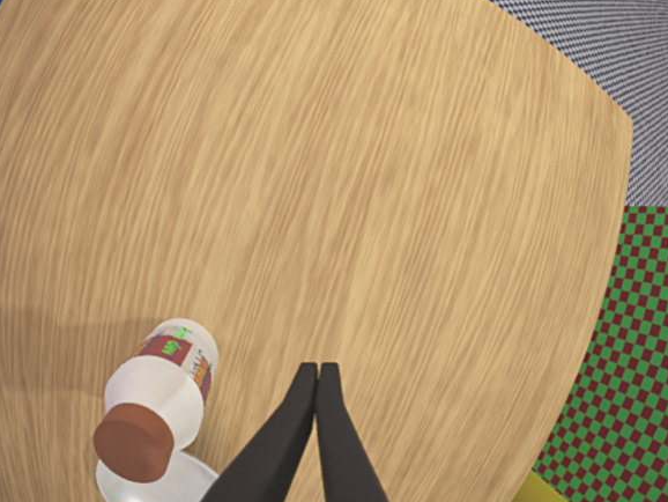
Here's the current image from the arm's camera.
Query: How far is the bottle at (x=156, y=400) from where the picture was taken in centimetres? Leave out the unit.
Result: 11.4
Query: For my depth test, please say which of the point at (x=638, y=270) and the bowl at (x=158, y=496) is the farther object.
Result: point at (x=638, y=270)
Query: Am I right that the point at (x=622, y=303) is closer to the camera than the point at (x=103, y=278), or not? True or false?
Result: false
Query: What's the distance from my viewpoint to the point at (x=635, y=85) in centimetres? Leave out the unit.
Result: 135.8
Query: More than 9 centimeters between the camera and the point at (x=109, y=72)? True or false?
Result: true
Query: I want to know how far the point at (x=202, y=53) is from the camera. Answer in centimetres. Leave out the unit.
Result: 18.1
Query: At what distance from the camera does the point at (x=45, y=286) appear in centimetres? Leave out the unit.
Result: 17.3
